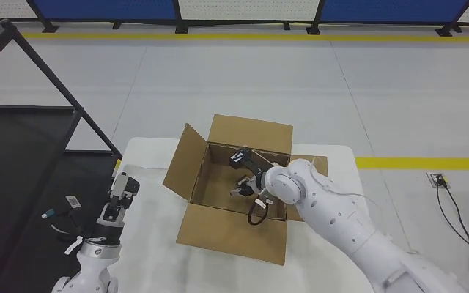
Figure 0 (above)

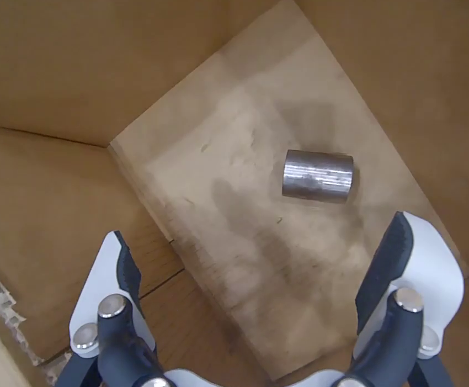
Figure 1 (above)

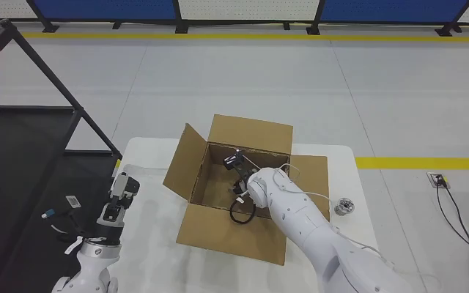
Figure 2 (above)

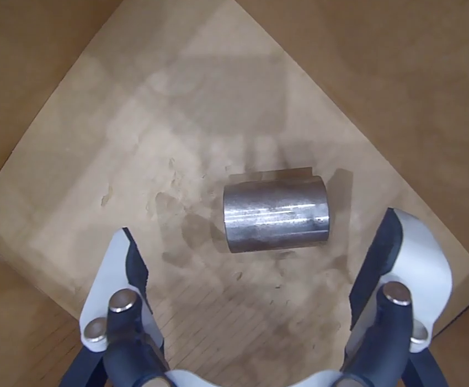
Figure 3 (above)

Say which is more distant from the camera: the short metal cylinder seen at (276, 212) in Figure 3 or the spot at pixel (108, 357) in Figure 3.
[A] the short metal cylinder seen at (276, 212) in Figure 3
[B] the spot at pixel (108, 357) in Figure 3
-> A
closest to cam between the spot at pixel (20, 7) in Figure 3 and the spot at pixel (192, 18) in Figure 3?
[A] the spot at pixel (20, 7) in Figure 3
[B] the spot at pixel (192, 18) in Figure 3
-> A
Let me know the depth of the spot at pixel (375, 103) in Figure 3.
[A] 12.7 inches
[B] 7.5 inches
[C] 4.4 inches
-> C
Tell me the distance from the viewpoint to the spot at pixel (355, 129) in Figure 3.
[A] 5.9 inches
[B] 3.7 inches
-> A
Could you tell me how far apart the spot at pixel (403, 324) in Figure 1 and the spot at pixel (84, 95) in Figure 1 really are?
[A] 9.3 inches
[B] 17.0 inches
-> A
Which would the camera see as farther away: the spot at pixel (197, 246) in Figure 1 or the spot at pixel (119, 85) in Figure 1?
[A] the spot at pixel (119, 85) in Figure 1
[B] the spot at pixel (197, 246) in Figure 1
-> B
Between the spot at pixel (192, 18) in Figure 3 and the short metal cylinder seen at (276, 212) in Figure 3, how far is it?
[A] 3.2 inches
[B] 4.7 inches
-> B
